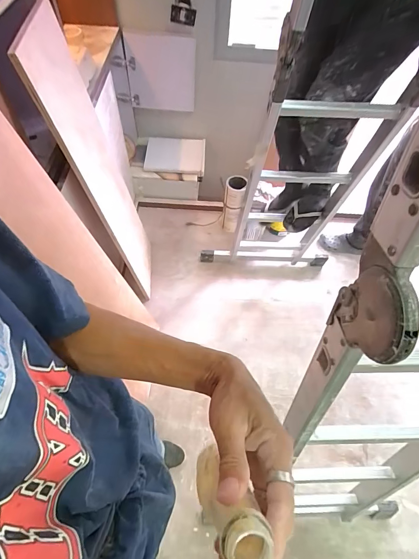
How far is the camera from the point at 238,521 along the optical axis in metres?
0.190

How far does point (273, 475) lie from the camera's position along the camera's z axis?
228 millimetres

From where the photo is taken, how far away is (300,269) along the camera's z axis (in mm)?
1781

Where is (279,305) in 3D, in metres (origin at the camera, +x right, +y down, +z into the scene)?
(0.354, 0.132, 1.627)

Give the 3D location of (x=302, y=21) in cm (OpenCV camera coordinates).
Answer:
(15.7, -43.3, 54.3)

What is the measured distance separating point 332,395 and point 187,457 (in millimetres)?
980

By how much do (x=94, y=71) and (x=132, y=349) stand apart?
4.488 ft

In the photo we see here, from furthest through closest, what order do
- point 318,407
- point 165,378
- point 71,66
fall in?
point 71,66 → point 318,407 → point 165,378

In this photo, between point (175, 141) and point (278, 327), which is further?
point (175, 141)

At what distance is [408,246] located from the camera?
0.274 m

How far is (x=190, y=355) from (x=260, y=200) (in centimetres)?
147.6

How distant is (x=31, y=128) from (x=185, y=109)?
1.241 metres

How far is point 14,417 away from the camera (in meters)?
0.219

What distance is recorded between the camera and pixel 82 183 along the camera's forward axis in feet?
3.345

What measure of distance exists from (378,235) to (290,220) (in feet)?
3.397

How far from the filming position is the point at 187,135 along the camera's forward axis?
209.6cm

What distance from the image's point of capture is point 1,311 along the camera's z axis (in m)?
0.248

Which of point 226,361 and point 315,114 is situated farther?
point 315,114

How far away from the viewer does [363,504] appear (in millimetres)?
995

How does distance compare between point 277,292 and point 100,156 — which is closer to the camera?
point 100,156

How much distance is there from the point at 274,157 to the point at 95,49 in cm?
114.1

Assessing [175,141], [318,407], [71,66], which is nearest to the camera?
[318,407]

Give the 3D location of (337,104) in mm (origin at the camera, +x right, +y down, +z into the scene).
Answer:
(314, -428, 794)
